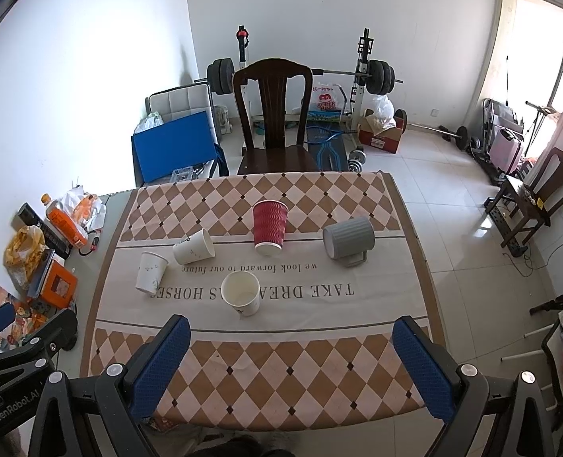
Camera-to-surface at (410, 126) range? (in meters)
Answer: 2.42 metres.
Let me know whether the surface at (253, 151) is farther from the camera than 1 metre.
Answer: Yes.
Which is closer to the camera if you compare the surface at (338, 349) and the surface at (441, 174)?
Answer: The surface at (338, 349).
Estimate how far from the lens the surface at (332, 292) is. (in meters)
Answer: 0.53 metres.
